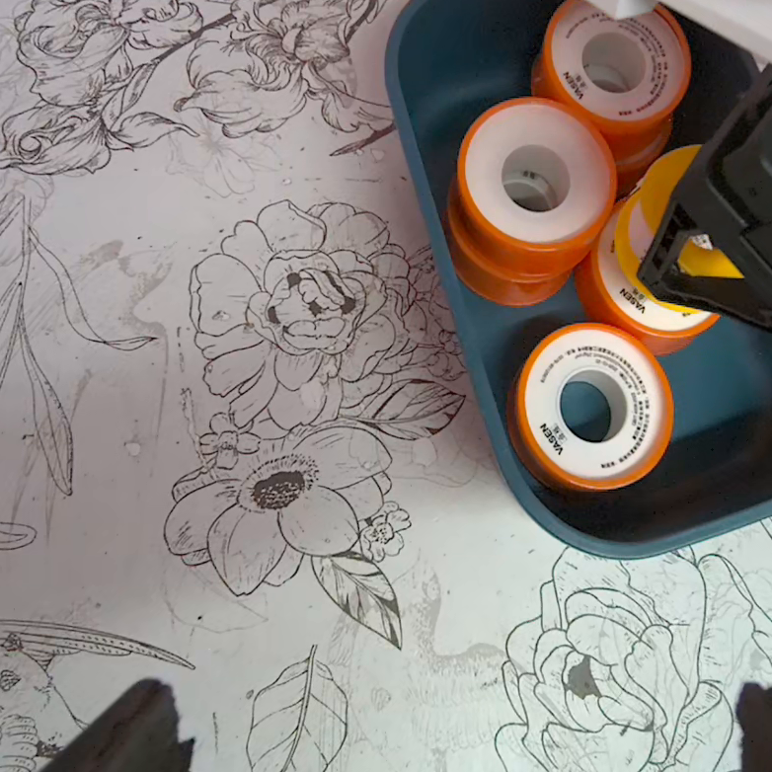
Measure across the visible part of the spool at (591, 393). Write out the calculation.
Physical size ~ 6.9 cm
Edges: (591, 324), (591, 491)
Size in the image = 491 - 324 = 167 px
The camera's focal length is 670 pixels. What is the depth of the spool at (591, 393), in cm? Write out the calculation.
Depth = focal length * physical size / size in the image = 670 * 6.9 / 167 = 27.7 cm
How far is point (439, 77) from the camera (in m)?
0.34
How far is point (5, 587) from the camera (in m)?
0.28
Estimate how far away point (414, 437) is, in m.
0.31
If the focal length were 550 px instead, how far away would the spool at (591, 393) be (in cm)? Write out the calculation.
Depth = focal length * physical size / size in the image = 550 * 6.9 / 167 = 22.7 cm
